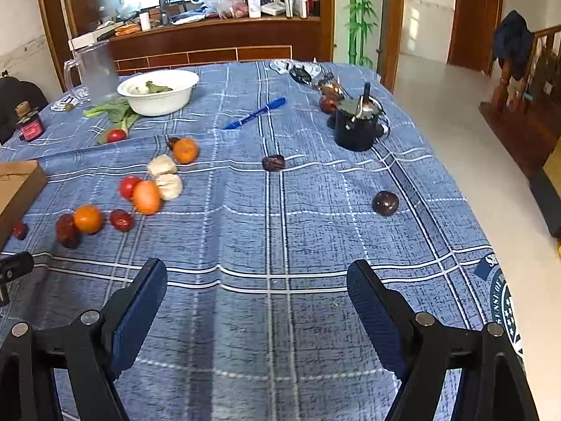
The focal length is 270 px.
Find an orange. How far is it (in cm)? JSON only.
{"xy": [145, 196], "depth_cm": 26.7}
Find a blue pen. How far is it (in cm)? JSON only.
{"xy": [276, 102], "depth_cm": 45.0}
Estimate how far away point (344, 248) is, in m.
0.23
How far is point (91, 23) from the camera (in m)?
1.05
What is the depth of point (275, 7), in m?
0.86
